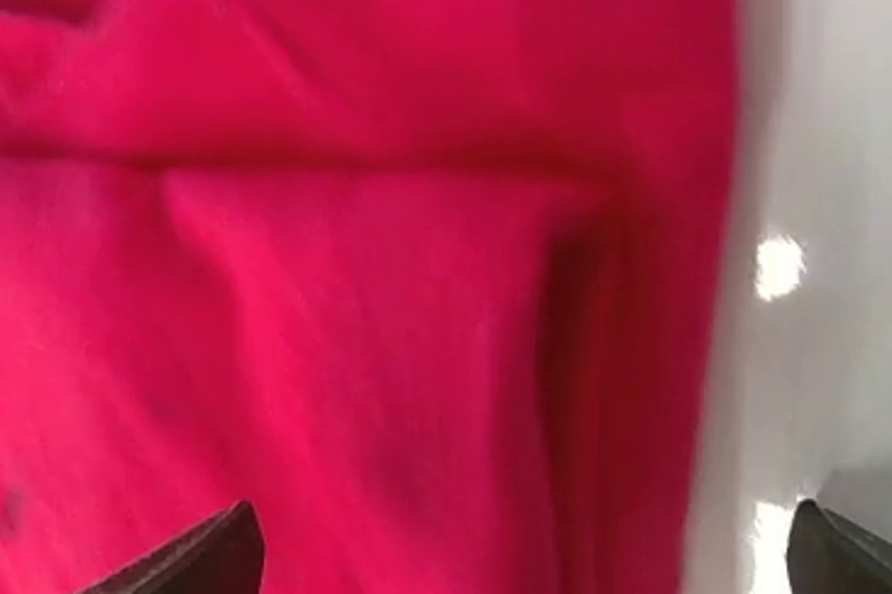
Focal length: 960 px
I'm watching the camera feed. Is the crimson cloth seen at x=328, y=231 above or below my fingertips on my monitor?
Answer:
above
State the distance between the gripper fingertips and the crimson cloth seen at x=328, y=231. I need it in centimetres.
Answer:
approx. 5.8 centimetres
